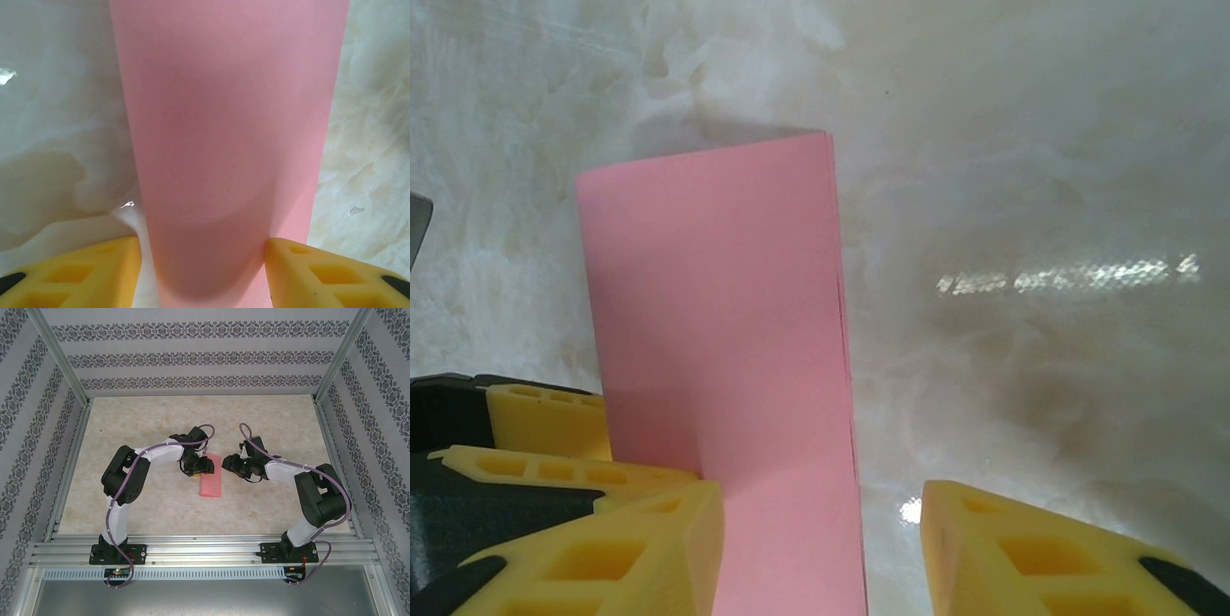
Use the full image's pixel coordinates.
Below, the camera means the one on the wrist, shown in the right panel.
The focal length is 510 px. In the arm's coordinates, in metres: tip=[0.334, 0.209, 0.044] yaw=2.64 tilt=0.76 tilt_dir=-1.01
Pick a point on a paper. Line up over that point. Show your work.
Paper: at (717, 334)
Where the gripper would land: (916, 448)
Error right in the image ≈ -0.049 m
Error up in the image ≈ 0.025 m
Image right, in the arm's axes = (cos(yaw), sin(yaw)) = (cos(2.64), sin(2.64)) = (-0.877, 0.481)
Image up, in the arm's axes = (-sin(yaw), cos(yaw)) = (-0.481, -0.877)
Move = error right × image right + error up × image up = -0.049 × (-0.877, 0.481) + 0.025 × (-0.481, -0.877) = (0.031, -0.045) m
Target = tip + move = (0.334, 0.209) + (0.031, -0.045) = (0.365, 0.164) m
Length of the move = √(0.031² + (-0.045)²) = 0.055 m
Lined up already (within 0.02 m)? 0.055 ≥ 0.02, so no
